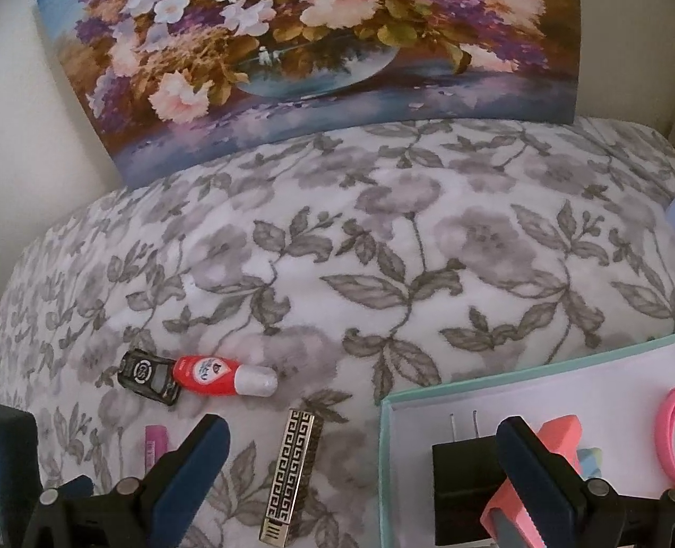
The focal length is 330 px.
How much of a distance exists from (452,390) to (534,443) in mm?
73

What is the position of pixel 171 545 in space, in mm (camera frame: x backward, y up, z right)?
(-52, -65, -44)

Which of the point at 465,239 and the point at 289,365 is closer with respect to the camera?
the point at 289,365

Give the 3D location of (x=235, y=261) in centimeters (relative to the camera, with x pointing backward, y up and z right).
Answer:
(-25.9, 1.2, -8.3)

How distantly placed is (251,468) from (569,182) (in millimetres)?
335

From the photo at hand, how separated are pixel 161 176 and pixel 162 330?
0.26m

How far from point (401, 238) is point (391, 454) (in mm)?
146

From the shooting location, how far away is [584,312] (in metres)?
0.17

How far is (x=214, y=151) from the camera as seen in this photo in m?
0.36

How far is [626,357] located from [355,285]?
0.18 meters

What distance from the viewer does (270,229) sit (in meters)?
0.27

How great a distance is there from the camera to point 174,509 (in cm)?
5.9

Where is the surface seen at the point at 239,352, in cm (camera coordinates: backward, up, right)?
(-20.9, -5.2, -6.7)

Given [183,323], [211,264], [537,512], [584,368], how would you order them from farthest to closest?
[211,264] > [183,323] > [584,368] > [537,512]

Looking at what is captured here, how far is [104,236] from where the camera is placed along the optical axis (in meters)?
0.36

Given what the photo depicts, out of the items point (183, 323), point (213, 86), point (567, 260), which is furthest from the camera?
point (213, 86)

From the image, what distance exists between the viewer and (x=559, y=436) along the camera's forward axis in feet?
0.36

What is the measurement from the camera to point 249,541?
0.14m

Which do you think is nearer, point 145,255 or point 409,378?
point 409,378

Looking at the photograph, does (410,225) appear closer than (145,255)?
Yes

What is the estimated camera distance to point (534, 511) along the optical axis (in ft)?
0.20

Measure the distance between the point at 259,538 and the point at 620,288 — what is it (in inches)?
11.29

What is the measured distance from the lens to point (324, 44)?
0.27 meters
